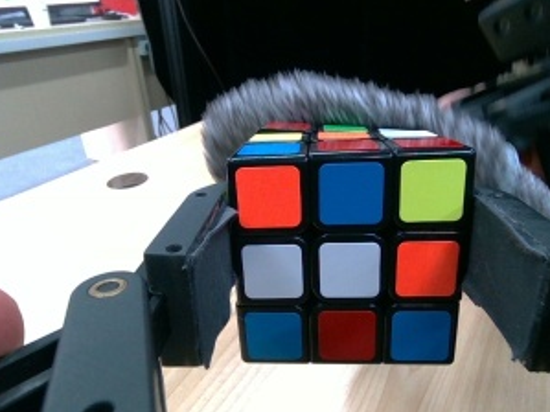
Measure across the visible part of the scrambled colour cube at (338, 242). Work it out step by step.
True size ≈ 5.7 cm
Opposite edges: (235, 241), (468, 244)
Size in pixels = √((468 − 235)² + (244 − 241)²) = 233 px
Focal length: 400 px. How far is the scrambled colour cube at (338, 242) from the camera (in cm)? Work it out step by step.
Distance from the camera = focal length × true size / size in pixels = 400 × 5.7 / 233 = 9.8 cm
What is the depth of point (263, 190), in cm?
9.4
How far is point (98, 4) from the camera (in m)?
1.918
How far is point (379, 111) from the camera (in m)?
0.149
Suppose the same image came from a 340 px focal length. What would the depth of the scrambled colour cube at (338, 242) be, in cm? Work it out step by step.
Distance from the camera = focal length × true size / size in pixels = 340 × 5.7 / 233 = 8.3 cm
